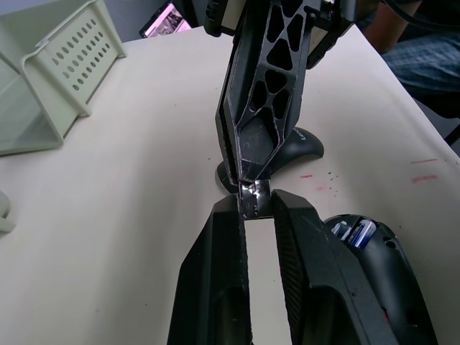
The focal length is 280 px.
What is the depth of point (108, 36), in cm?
53.6
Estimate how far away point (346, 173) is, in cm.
26.6
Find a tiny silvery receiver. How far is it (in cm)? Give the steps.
Location: (252, 199)
Edge pixels: (254, 181), (256, 218)
Apparent size = sqrt((256 - 254)^2 + (218 - 181)^2) = 37 px
Physical size ≈ 1.3 cm
Depth = focal length * physical size / apparent size = 280 * 1.3 / 37 = 9.8 cm
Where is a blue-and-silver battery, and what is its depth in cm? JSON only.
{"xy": [353, 231], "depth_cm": 20.2}
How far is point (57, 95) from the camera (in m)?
0.398
